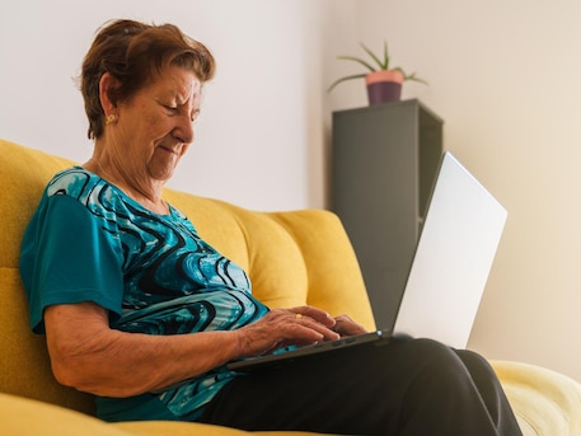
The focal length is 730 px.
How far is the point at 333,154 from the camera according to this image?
3.18 metres

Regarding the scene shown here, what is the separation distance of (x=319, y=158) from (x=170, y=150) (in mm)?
1806

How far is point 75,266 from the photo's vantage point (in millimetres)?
1001

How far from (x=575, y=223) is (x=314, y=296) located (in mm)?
1464

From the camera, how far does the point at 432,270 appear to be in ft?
3.61

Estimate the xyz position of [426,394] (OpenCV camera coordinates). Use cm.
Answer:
(18, 24, 99)

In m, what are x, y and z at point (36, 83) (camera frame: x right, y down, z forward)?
(-0.56, -0.29, 1.61)

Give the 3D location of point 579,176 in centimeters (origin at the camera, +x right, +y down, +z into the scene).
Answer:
(119, -17, 304)

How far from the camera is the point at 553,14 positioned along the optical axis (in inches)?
123

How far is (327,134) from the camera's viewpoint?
323cm

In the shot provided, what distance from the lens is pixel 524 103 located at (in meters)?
3.15

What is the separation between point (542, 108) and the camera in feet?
10.2

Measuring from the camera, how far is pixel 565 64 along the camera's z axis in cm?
309

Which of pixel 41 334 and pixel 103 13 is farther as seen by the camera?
pixel 103 13

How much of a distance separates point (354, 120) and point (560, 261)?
1.04m

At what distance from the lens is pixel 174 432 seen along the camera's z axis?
823 mm

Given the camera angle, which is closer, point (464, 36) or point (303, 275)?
point (303, 275)

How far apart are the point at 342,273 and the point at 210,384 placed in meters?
1.14

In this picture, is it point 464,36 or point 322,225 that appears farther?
point 464,36

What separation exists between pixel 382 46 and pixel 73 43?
6.60ft

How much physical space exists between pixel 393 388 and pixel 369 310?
125cm

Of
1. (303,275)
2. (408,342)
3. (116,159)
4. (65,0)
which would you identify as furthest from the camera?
(303,275)

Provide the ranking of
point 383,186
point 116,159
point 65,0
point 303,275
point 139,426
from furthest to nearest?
point 383,186 → point 303,275 → point 65,0 → point 116,159 → point 139,426
